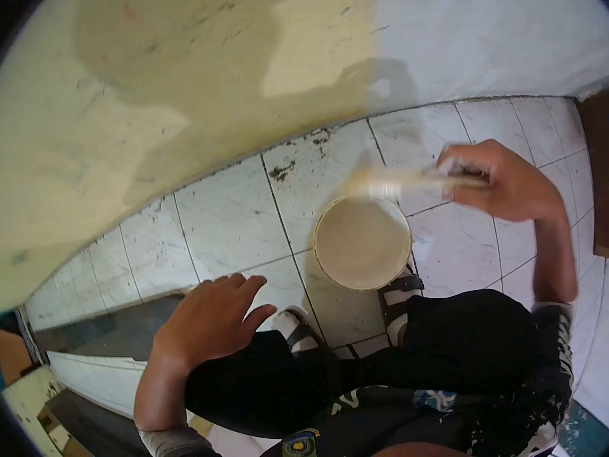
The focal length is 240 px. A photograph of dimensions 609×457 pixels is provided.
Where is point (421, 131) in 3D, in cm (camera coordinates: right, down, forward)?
(32.8, -27.7, 56.2)

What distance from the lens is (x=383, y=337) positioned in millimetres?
575

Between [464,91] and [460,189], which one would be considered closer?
[460,189]

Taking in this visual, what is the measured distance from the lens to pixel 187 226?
2.102 ft

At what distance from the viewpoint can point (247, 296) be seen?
0.867 ft

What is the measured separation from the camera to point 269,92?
337mm

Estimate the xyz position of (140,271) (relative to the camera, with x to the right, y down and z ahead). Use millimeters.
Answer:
(-598, 154, 684)

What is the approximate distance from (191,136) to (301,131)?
0.285m

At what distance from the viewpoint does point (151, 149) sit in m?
0.355

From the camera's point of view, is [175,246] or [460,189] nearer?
[460,189]

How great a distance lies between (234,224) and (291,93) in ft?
1.236

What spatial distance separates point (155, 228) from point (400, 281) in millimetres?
754

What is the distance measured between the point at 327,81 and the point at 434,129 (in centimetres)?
39.9

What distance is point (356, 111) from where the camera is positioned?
530mm

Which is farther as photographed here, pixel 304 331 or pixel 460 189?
pixel 304 331

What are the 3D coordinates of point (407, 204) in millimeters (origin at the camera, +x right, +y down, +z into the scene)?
(271, -65, 578)

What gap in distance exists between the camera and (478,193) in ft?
0.595

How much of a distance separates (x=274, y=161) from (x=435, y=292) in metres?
0.576

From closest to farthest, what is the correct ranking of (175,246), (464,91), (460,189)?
(460,189) < (464,91) < (175,246)

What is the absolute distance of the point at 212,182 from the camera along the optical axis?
0.626 m

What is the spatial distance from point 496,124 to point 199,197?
100.2cm

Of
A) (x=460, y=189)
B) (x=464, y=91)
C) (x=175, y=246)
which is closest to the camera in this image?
(x=460, y=189)

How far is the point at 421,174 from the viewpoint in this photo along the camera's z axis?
227mm
